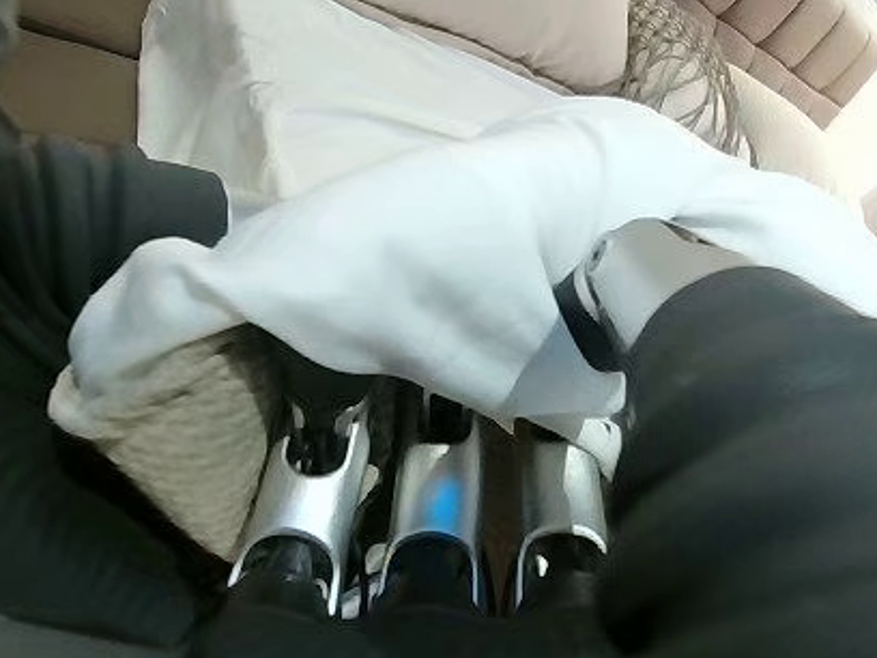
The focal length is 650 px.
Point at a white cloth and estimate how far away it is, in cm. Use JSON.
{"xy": [413, 267], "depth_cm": 9.1}
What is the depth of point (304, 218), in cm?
9.0
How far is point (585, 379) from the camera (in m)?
0.10
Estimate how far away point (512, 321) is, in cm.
9.8
